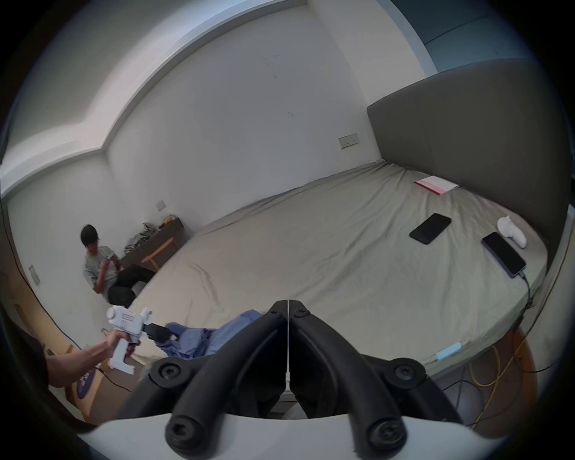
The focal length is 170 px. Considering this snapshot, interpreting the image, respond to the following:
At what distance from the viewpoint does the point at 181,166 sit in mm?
1507

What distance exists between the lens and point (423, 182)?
0.66 metres

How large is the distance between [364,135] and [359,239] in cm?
120.1

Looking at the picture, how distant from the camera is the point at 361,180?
3.379ft

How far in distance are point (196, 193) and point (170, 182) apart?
0.39 m

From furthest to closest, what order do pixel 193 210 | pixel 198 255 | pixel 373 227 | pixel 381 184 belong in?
pixel 193 210
pixel 198 255
pixel 381 184
pixel 373 227

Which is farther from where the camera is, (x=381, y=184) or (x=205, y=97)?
(x=205, y=97)

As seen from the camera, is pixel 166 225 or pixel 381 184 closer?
pixel 381 184

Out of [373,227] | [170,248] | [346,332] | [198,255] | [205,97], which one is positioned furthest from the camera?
[170,248]

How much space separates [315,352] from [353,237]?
1.779 ft

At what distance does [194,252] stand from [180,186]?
953 millimetres

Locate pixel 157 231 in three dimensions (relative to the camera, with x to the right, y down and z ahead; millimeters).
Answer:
(-1500, 7, 1585)

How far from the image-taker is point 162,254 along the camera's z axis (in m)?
1.38

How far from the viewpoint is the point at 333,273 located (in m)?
0.46

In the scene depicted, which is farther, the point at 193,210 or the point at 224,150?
the point at 193,210

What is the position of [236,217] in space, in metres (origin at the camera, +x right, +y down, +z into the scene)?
(-0.447, -0.109, 1.433)

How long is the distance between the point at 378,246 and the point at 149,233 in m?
2.37

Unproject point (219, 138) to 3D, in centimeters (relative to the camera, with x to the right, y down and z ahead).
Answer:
(-63.3, -85.8, 136.6)

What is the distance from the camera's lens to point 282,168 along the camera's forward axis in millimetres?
1466

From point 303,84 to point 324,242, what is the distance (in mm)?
1378

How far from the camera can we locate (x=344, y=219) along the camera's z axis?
0.69m

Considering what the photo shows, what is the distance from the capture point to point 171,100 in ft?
3.81

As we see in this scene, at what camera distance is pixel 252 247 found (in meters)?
0.81
